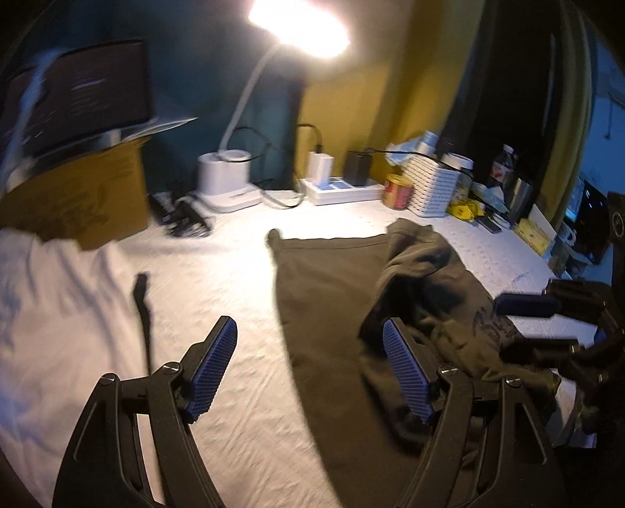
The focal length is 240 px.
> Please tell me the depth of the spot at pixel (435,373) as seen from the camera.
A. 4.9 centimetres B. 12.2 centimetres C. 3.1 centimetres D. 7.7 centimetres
D.
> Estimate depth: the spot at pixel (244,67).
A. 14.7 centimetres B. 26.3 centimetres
B.
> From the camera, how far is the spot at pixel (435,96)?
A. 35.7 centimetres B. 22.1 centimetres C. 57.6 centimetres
A.
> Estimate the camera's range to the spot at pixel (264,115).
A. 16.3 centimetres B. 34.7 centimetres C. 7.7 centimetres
B.
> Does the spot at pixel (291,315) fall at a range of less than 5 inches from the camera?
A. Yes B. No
B.
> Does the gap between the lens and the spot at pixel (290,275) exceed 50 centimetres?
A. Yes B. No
B.
